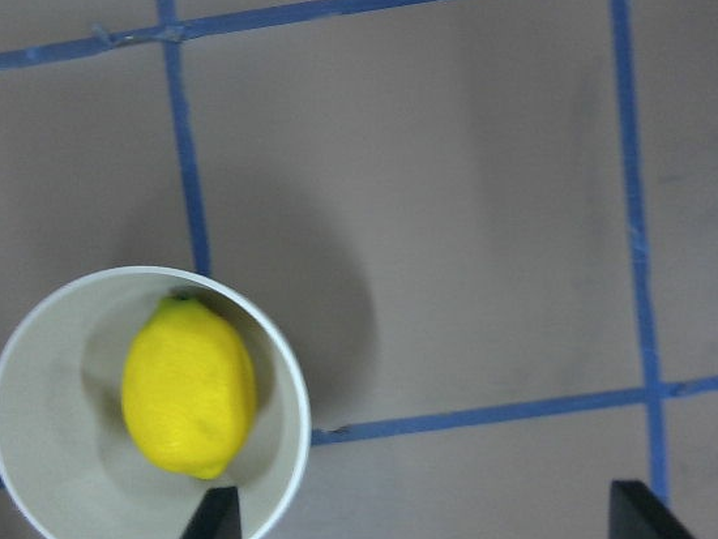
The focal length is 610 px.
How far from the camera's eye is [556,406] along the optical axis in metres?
0.344

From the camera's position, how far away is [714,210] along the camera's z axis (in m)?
0.330

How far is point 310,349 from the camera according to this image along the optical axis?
350mm

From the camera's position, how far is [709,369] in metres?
0.337

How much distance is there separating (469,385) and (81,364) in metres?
0.215

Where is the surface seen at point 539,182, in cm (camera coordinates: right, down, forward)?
(10.0, -4.8, 33.3)

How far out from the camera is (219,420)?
29.4 cm

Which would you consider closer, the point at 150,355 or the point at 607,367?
the point at 150,355

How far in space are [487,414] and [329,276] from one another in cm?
12.1

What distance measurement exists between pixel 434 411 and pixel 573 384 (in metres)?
0.081

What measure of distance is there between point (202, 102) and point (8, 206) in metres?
0.127

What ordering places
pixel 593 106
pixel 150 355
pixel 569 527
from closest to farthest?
1. pixel 150 355
2. pixel 593 106
3. pixel 569 527

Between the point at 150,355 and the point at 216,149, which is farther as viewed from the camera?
the point at 216,149

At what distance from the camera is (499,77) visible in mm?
330

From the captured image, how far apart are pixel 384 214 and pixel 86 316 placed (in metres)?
0.165

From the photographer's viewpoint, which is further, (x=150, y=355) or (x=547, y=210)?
(x=547, y=210)

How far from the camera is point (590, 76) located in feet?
1.073

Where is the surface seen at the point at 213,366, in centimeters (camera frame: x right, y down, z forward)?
(-7.0, 4.7, 29.6)

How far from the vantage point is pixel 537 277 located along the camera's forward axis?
0.338 metres

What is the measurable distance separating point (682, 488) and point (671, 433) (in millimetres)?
34

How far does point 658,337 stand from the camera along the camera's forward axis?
1.107 ft

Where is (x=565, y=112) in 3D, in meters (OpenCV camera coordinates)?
(0.113, -0.085, 0.329)

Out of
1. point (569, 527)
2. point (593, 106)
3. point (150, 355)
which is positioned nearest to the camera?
point (150, 355)
